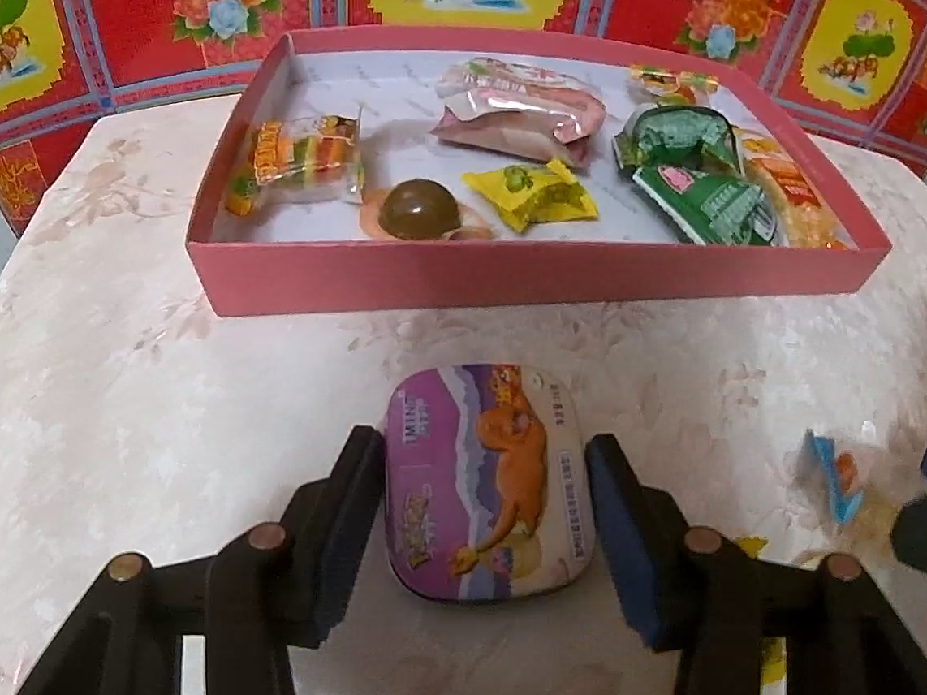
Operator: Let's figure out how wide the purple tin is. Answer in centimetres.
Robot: Approximately 4.7 cm.
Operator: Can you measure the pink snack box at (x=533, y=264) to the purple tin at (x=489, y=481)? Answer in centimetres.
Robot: Straight line: 6.6 cm.
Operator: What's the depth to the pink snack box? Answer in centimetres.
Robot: The depth is 14.5 cm.
